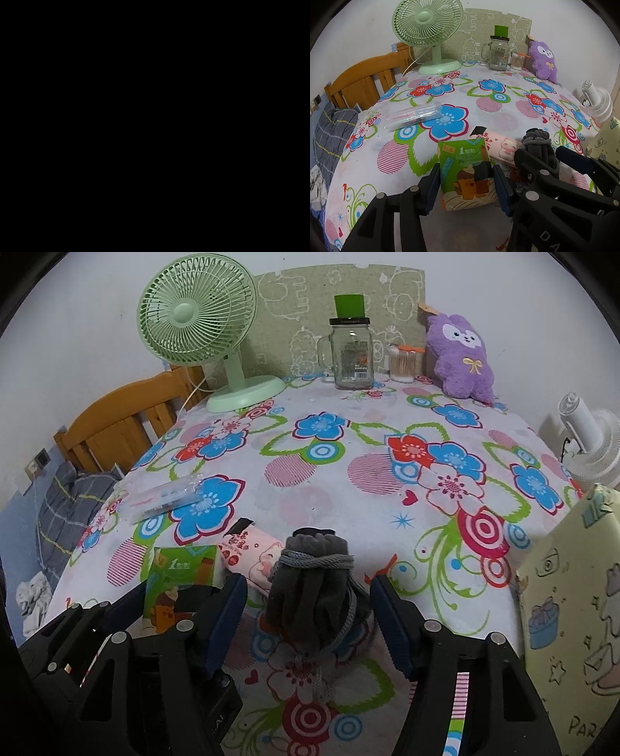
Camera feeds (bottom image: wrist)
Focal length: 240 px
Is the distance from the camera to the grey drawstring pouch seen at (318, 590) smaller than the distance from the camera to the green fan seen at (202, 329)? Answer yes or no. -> yes
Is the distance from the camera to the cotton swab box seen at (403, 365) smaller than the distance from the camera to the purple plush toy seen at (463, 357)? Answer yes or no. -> no
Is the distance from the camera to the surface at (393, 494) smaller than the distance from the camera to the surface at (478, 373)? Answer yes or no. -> yes
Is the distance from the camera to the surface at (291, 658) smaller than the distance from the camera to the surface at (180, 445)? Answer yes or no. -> yes
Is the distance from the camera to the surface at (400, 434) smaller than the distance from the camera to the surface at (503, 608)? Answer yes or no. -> no
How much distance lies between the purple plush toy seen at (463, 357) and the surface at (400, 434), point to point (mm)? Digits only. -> 270
